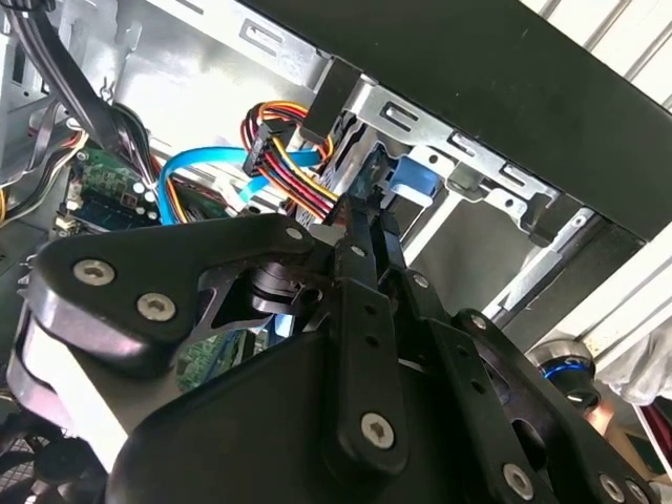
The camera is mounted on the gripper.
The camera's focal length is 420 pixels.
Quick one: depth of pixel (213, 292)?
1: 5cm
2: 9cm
2
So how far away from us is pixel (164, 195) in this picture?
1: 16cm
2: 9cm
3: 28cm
1
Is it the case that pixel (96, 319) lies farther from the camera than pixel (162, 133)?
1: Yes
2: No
2
